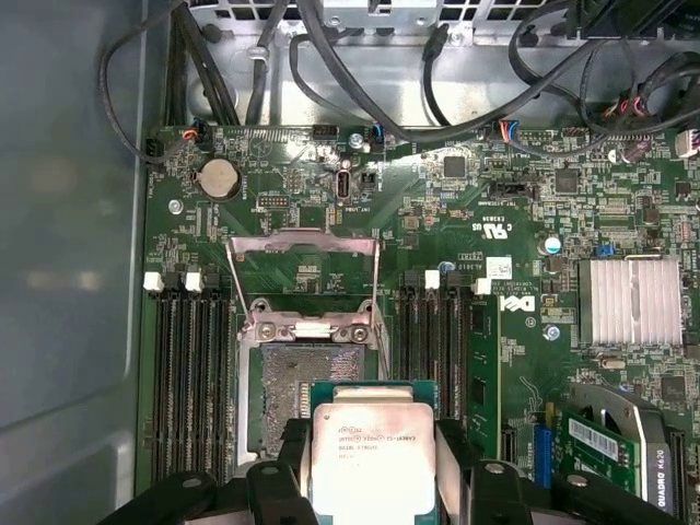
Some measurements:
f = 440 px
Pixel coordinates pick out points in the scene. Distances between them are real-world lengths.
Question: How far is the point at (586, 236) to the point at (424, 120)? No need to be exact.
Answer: approx 11 centimeters

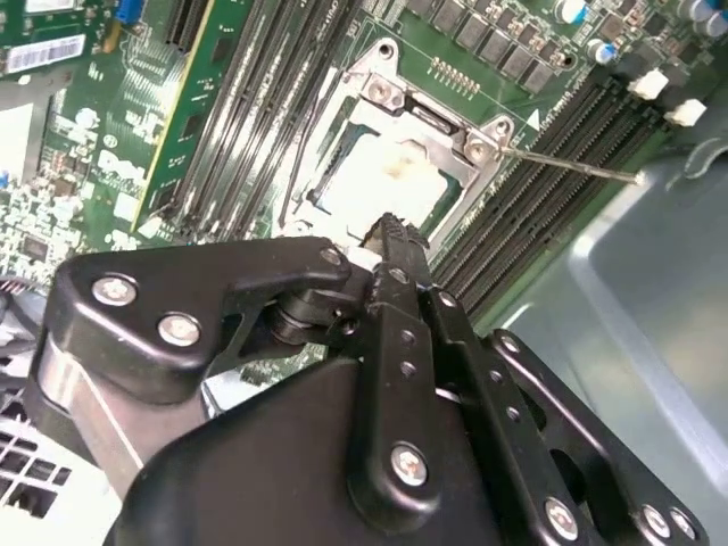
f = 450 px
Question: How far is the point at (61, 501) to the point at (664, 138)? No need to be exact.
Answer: approx 33 centimeters

